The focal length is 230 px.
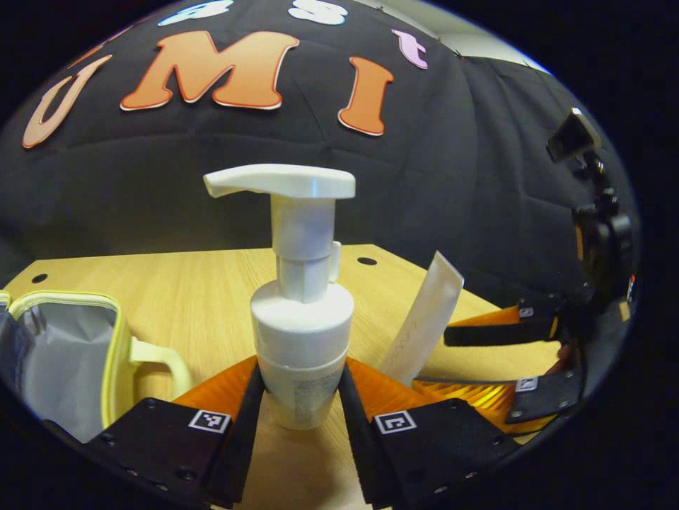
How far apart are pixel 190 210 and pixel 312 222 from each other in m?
0.476

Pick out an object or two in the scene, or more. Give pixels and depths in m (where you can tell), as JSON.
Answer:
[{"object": "wooden table", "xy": [190, 290], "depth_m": 0.299}, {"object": "tube", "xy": [424, 319]}, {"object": "small yellow-trimmed suitcase", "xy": [63, 354]}, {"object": "white pump bottle", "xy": [302, 319], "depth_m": 0.080}]

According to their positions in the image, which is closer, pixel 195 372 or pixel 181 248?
pixel 195 372

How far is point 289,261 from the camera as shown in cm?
8.1

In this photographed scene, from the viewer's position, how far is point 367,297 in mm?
364

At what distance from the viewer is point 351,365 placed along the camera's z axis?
4.84 inches

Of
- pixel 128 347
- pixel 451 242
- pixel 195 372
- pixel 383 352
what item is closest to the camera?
pixel 128 347

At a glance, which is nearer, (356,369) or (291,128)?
(356,369)

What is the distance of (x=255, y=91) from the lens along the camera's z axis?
0.339m

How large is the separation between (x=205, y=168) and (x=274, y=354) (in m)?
0.472

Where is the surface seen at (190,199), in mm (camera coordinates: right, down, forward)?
(-322, -143, 400)

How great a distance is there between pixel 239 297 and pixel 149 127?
0.446m

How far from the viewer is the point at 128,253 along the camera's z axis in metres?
0.363

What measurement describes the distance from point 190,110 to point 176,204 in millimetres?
246

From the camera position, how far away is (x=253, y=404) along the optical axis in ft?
0.258

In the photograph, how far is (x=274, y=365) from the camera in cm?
8.7

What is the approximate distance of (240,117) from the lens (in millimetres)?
361

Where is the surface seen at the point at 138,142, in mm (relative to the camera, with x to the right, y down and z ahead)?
(-397, -277, 262)
